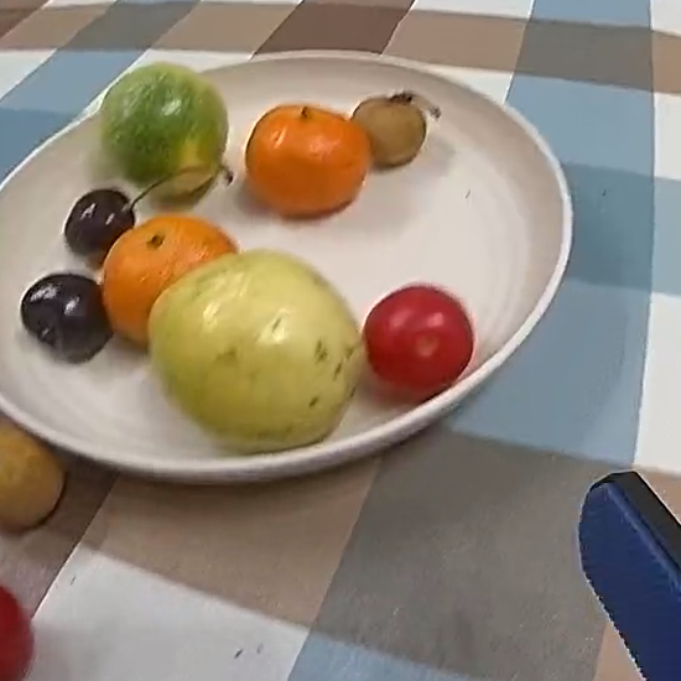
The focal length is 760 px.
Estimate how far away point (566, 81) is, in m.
0.320
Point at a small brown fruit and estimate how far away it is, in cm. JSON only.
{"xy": [389, 129], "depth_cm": 27.1}
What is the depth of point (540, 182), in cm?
23.4
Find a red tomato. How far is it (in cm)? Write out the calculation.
Location: (420, 333)
Endpoints: (394, 291), (443, 390)
Apparent size = √((443 - 394)² + (390 - 291)²) = 110 px
Physical size ≈ 2.8 cm
Distance from the camera = focal length · physical size / apparent size = 760 · 2.8 / 110 = 19.3 cm
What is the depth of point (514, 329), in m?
0.191
